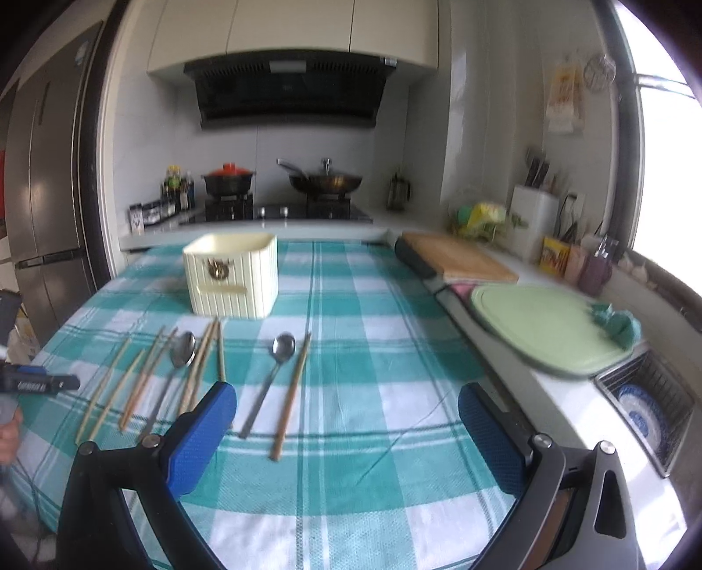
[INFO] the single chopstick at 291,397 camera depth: 32.2 cm
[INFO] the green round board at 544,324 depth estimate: 37.0 cm
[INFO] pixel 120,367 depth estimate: 30.8 cm
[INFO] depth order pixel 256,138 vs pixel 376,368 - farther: pixel 256,138
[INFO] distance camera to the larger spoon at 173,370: 32.9 cm
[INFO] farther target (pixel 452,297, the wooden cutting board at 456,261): the wooden cutting board at 456,261
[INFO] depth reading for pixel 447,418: 29.9 cm
